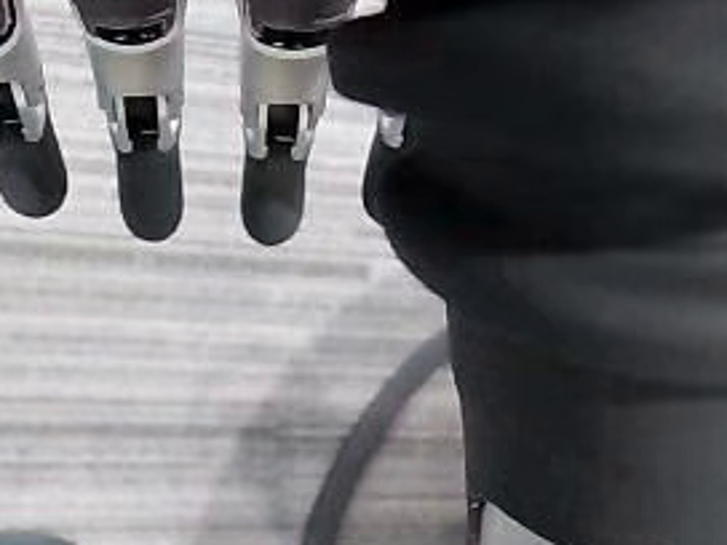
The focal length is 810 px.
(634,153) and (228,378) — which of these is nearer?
(634,153)

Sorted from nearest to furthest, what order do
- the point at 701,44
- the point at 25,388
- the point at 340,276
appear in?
the point at 701,44 < the point at 25,388 < the point at 340,276

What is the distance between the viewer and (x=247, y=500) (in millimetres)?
565

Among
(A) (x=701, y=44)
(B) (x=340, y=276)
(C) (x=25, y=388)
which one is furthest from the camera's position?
(B) (x=340, y=276)

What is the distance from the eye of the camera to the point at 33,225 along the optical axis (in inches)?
22.84

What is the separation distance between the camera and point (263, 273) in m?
0.634

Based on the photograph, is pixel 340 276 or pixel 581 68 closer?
pixel 581 68

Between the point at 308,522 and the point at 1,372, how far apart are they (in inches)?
9.74

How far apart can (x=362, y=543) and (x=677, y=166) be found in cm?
56.3

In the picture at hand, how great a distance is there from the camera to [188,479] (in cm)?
55.6

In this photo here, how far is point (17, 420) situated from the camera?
0.528 m

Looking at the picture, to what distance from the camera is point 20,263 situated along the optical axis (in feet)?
1.861

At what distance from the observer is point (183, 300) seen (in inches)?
23.72

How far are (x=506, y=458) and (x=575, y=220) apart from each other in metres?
0.029

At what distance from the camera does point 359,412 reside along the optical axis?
0.621 meters

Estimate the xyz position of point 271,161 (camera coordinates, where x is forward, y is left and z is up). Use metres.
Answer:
(0.186, 0.021, 0.024)

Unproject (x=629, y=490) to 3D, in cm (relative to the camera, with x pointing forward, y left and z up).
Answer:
(7.7, -2.4, -2.0)

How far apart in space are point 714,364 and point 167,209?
0.496 feet

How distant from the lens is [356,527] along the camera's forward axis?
0.586 metres

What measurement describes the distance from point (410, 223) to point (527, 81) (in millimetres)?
20

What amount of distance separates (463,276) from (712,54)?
2.5cm

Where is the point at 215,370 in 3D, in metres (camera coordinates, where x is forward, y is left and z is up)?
(0.592, 0.110, -0.071)

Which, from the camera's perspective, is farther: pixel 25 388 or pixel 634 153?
pixel 25 388
